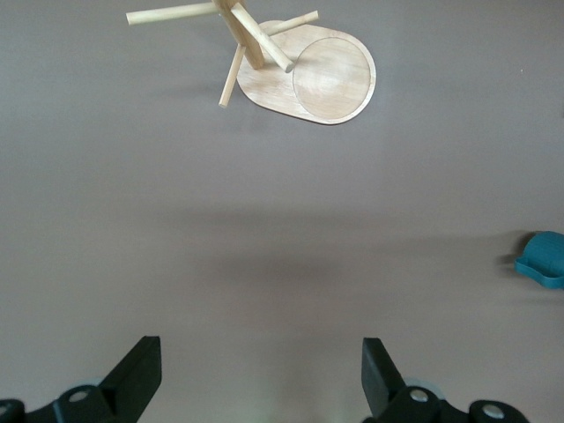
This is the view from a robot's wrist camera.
1. How far does pixel (541,316) lie from the point of view of this shot? Use mm.
603
2. is pixel (295,214) further away than 370 millimetres from cam
yes
3. What distance separates pixel (541,316) from pixel (449,217)? Use mm.
256
4. How much is the distance from pixel (295,214) to pixel (351,246)? Use mm.
110
5. Are the camera and pixel (351,246) separated by more than 300 millimetres?
yes
6. Tell me the distance from the camera to pixel (292,152). Use mm.
551
7. Checking: how far is pixel (292,152) from pixel (86,300)? Use mm.
455
8. Estimate the distance between the camera and pixel (86,300). Use mm.
614
